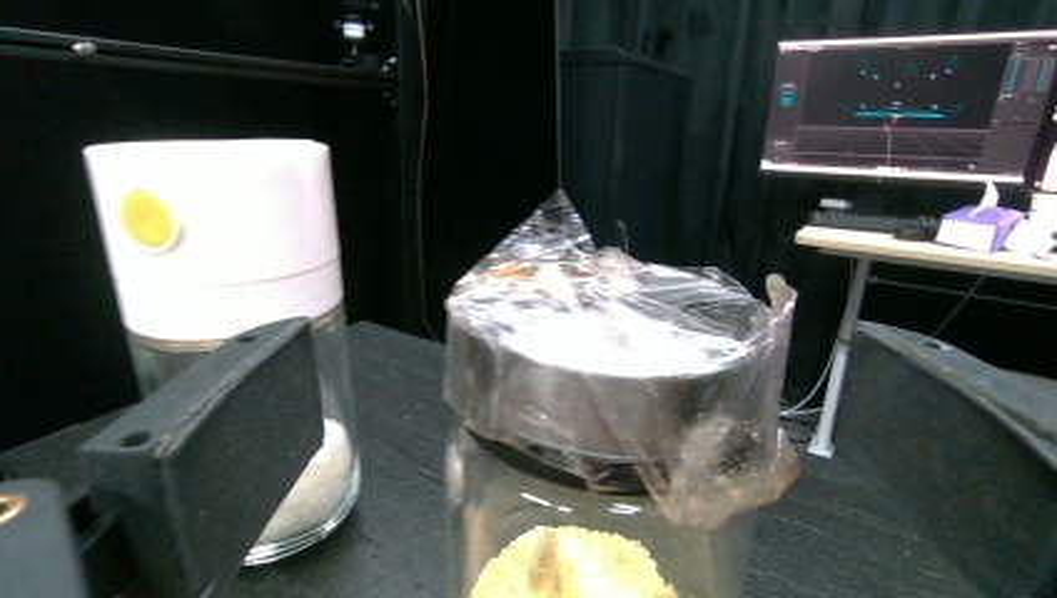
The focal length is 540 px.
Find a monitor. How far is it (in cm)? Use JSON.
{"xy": [918, 105], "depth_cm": 136.4}
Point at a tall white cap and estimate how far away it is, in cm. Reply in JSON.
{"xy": [210, 230], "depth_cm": 13.1}
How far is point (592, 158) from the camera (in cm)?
143.5
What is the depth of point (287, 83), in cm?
113.2
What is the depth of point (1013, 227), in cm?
109.4
